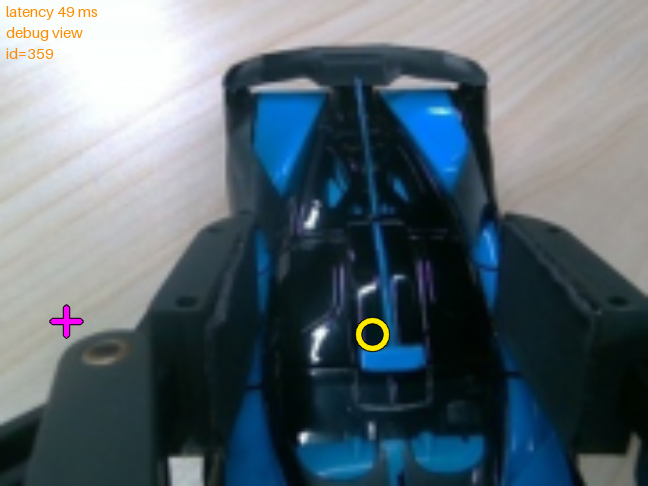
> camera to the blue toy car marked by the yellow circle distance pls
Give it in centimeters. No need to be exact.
Approximately 8 cm.
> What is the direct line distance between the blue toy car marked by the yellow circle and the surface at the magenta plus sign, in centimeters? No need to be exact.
Approximately 8 cm.
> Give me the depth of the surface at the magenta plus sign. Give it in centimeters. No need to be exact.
Approximately 13 cm.
